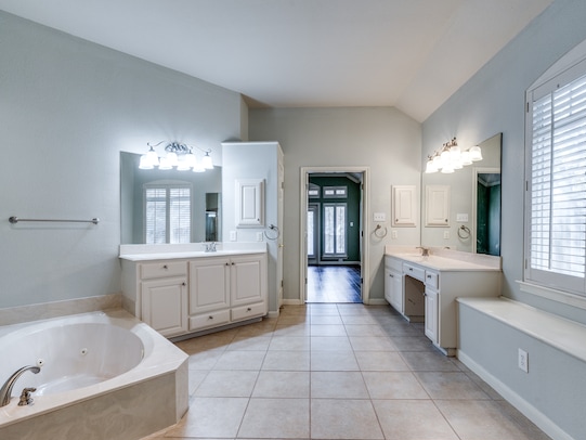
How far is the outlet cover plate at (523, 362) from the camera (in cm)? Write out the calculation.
Edge pixels: (522, 349), (523, 371)
True size ≈ 13.3 cm
Size in the image = sqrt((523 - 522)^2 + (371 - 349)^2) = 22 px
Focal length ≈ 280 px
Distance from the camera = focal length * true size / size in the image = 280 * 13.3 / 22 = 169.3 cm
